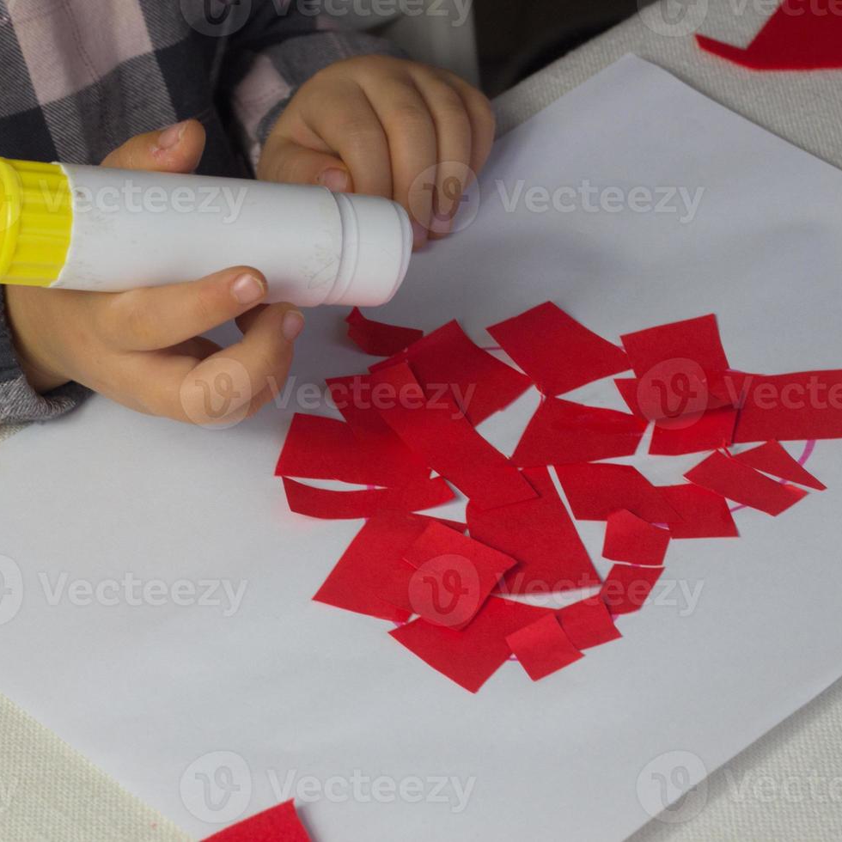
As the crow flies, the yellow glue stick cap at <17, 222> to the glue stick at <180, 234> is 4 centimetres.
